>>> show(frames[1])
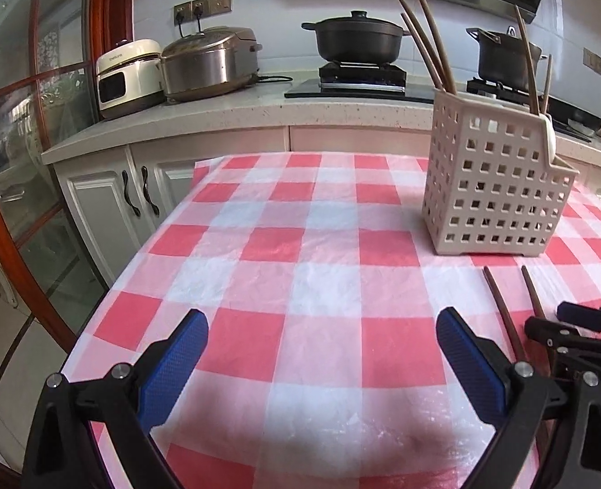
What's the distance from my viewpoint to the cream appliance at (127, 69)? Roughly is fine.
597 mm
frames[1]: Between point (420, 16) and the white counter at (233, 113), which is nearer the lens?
the white counter at (233, 113)
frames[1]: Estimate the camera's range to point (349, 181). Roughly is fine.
385 mm
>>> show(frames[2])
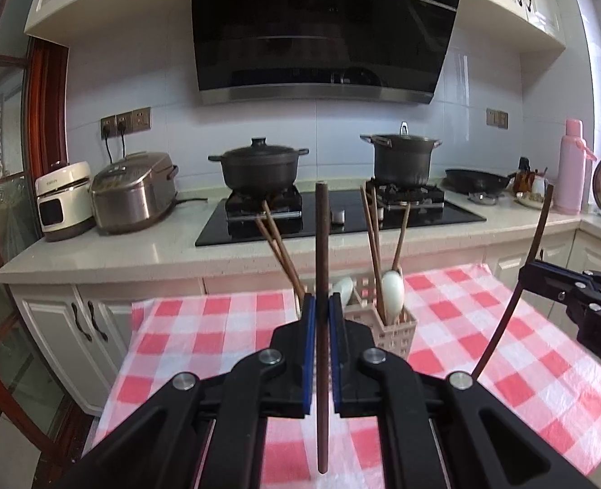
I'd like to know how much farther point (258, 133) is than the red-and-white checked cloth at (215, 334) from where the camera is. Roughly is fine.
544 mm
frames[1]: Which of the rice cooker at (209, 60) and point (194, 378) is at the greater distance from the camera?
the rice cooker at (209, 60)
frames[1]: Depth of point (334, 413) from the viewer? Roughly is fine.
142 mm
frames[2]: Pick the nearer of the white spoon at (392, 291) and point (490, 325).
the white spoon at (392, 291)
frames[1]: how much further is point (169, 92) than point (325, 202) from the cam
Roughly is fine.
289 mm
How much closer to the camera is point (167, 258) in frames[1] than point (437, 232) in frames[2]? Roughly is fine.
356 mm
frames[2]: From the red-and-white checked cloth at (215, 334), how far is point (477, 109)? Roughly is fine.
1449 mm
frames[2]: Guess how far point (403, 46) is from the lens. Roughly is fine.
756 mm
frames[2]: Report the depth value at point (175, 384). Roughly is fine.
66 mm
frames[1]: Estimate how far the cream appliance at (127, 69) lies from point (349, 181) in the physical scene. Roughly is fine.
771 mm
